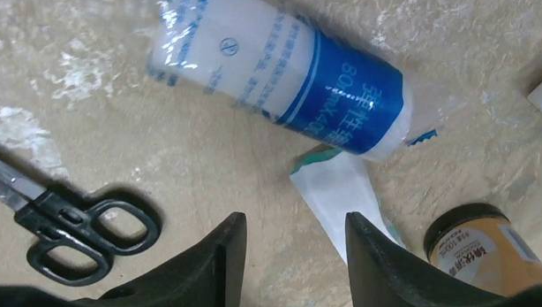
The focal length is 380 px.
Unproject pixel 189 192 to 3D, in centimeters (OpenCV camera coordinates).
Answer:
(-3.5, 1.7, 16.7)

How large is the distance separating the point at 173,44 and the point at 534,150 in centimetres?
16.3

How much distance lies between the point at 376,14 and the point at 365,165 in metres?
0.059

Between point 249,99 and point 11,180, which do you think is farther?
point 11,180

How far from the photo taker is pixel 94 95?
0.142 meters

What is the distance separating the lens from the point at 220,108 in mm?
148

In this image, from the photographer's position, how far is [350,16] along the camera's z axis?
13.2 centimetres

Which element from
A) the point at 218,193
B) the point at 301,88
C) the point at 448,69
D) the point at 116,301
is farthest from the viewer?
the point at 218,193

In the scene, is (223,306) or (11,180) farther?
(11,180)

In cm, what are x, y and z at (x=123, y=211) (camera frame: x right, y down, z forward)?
(-6.4, 2.5, 17.0)

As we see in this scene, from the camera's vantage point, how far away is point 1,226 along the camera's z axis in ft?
0.558

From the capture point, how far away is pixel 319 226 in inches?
7.23

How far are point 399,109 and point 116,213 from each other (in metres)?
0.125

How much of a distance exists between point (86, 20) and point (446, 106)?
13.4cm

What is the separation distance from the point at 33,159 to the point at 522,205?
225 millimetres

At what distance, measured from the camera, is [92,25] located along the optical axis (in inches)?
5.09

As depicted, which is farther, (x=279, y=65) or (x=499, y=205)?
(x=499, y=205)

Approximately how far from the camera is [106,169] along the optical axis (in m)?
0.158

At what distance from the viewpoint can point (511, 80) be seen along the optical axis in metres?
0.149

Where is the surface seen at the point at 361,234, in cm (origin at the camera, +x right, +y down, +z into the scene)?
(2.8, 2.5, 11.5)

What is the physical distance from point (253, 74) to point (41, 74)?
78 mm

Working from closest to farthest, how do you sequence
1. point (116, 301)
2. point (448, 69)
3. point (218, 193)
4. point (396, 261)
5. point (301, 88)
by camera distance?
point (116, 301), point (396, 261), point (301, 88), point (448, 69), point (218, 193)

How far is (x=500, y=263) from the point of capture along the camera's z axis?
153 mm
